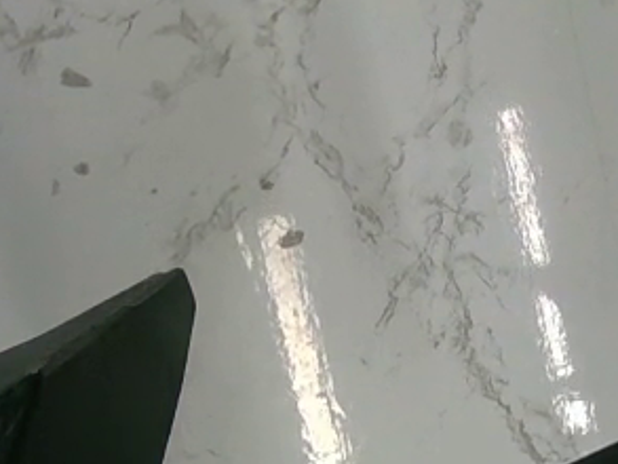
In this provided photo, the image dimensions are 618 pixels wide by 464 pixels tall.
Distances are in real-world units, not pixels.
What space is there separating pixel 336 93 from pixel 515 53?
3.79 inches

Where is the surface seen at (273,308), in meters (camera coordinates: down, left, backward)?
(0.031, 0.014, -0.347)

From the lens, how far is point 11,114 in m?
0.315

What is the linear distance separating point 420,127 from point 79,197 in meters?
0.147

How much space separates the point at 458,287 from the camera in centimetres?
37.5

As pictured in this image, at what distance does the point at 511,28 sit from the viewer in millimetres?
387

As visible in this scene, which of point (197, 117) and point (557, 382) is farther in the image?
point (557, 382)

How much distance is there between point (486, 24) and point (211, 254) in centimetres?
16.8

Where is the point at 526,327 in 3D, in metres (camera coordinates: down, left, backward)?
(0.046, -0.104, -0.388)

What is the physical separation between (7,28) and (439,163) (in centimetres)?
18.3

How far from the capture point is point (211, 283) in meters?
0.338

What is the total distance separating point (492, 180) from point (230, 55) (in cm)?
13.3

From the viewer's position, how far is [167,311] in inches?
5.58

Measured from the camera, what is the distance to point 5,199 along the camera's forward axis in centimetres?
31.4

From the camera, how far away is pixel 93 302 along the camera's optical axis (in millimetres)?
324

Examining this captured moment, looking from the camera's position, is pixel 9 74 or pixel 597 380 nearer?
pixel 9 74

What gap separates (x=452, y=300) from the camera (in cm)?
37.4

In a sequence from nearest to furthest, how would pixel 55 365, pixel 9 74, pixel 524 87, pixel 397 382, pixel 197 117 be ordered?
pixel 55 365, pixel 9 74, pixel 197 117, pixel 397 382, pixel 524 87

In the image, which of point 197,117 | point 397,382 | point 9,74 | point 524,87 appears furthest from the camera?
point 524,87

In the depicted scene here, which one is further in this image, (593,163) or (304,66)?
(593,163)

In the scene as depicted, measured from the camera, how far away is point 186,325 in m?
0.155

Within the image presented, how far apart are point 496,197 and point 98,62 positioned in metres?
0.184

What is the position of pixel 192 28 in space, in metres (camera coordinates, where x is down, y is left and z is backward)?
(-0.082, 0.046, -0.336)
